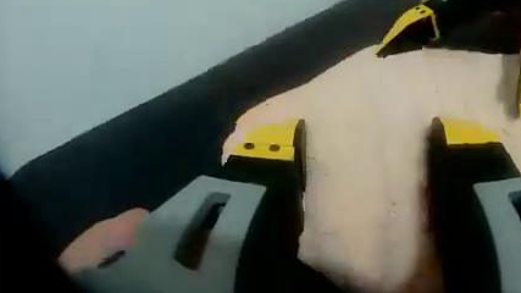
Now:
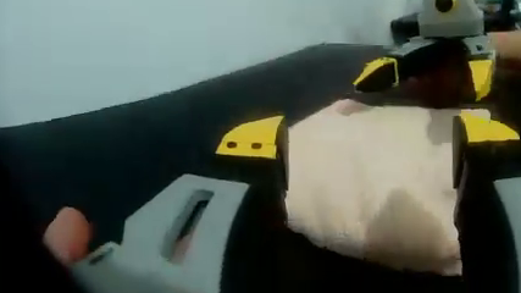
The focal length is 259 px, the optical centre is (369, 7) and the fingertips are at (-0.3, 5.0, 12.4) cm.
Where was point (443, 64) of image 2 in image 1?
[510, 0]
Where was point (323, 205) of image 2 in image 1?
[345, 203]
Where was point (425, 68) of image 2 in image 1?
[480, 12]
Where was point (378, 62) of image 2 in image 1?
[411, 17]
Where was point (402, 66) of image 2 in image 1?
[443, 16]
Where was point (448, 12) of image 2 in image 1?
out of view
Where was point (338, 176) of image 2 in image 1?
[364, 163]
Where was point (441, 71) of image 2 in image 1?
[508, 8]
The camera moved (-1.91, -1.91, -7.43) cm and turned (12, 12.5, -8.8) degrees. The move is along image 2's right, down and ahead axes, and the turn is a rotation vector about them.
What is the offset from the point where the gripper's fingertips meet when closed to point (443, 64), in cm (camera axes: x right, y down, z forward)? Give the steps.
In image 1: (510, 0)
Lens distortion: too large to triangulate
Depth ≈ 32.0 cm
Right of the camera ≈ 9.6 cm
Down from the camera ≈ 7.3 cm
Offset = (right, down, depth) - fingertips = (9.6, 7.3, 32.0) - (-0.3, 5.0, 12.4) = (9.9, 2.3, 19.6) cm
Between the fingers? no
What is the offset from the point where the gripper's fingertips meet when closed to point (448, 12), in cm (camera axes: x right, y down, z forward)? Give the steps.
In image 1: out of view, so can't triangulate
Depth ≈ 30.8 cm
Right of the camera ≈ 9.7 cm
Down from the camera ≈ 0.6 cm
Offset = (right, down, depth) - fingertips = (9.7, 0.6, 30.8) - (-0.3, 5.0, 12.4) = (10.0, -4.4, 18.4) cm
Between the fingers? no
